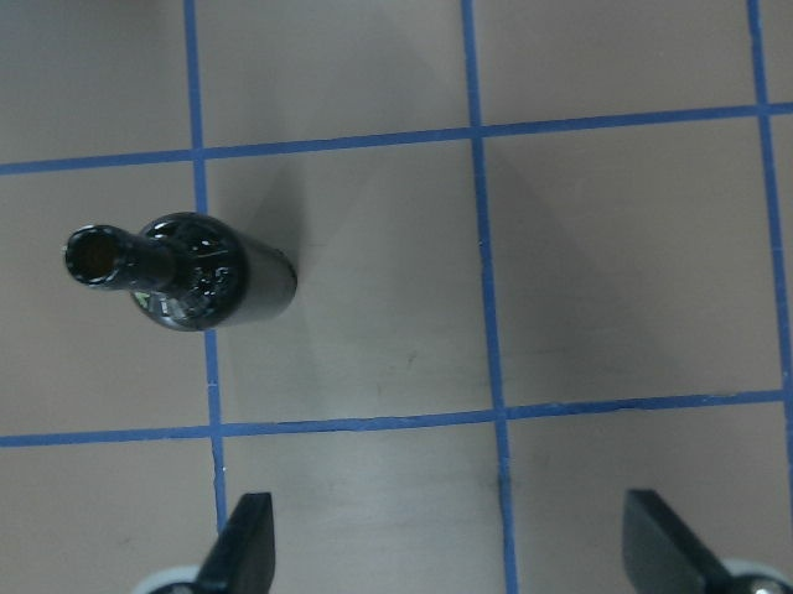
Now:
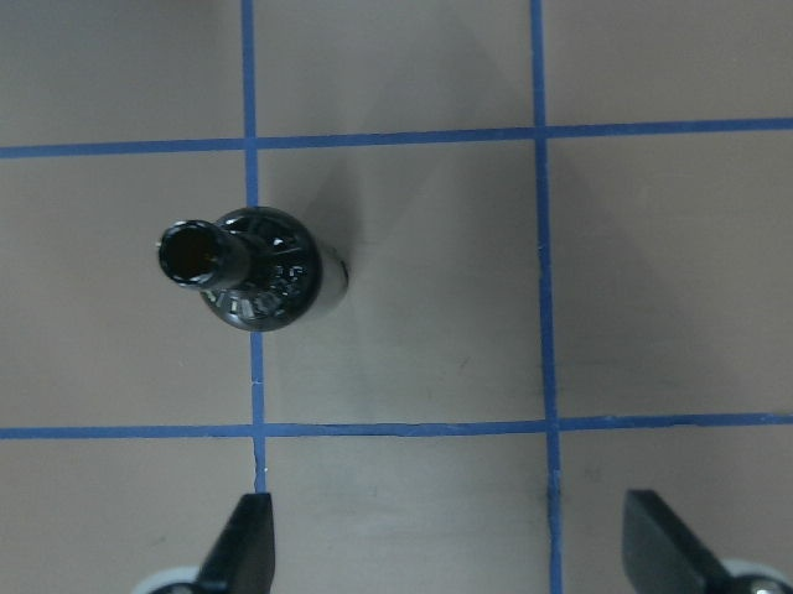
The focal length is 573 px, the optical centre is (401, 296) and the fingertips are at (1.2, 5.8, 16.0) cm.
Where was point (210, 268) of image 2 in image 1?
[114, 270]
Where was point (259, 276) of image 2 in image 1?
[181, 277]
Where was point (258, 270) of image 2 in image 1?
[182, 272]
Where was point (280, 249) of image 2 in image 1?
[206, 252]
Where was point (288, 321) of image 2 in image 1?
[217, 320]
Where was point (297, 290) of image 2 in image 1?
[224, 290]
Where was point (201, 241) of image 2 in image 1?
[105, 245]
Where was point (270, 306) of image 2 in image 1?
[199, 306]
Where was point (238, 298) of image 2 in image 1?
[166, 300]
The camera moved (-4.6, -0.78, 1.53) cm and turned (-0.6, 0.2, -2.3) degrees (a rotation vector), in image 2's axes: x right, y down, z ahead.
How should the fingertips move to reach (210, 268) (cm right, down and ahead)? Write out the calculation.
In image 1: (114, 270)
Lens distortion: small
With the camera's turn undone = (114, 270) rotated by (0.6, -0.2, 2.3) degrees = (113, 252)
Disparity in x = 113 - 210 = -97 px
Pixels from centre = 113 - 401 = -288 px
Depth = (focal length · move right - pixels from centre · move ahead) / disparity = (573 · (-4.6) - (-288) · 1.53) / (-97) = (-2635.8 - (-440.64)) / (-97) = -2195.16 / (-97) = 22.6 cm
Right of the camera = (x - centre x) · depth / focal length = (210 - 401) · 22.6 / 573 = -7.5 cm
Down from the camera = (y - centre y) · depth / focal length = (268 - 296) · 22.6 / 573 = -1.1 cm
Offset = (right, down, depth) - fingertips = (-7.5, -1.1, 22.6) - (1.2, 5.8, 16.0) = (-8.7, -6.9, 6.6) cm
Between the fingers? no
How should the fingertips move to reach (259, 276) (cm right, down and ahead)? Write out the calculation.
In image 1: (181, 277)
Lens distortion: small
With the camera's turn undone = (181, 277) rotated by (0.6, -0.2, 2.3) degrees = (180, 262)
Disparity in x = 180 - 259 = -79 px
Pixels from centre = 180 - 401 = -221 px
Depth = (focal length · move right - pixels from centre · move ahead) / disparity = (573 · (-4.6) - (-221) · 1.53) / (-79) = (-2635.8 - (-338.13)) / (-79) = -2297.67 / (-79) = 29.1 cm
Right of the camera = (x - centre x) · depth / focal length = (259 - 401) · 29.1 / 573 = -7.2 cm
Down from the camera = (y - centre y) · depth / focal length = (276 - 296) · 29.1 / 573 = -1.0 cm
Offset = (right, down, depth) - fingertips = (-7.2, -1.0, 29.1) - (1.2, 5.8, 16.0) = (-8.4, -6.8, 13.1) cm
Between the fingers? no
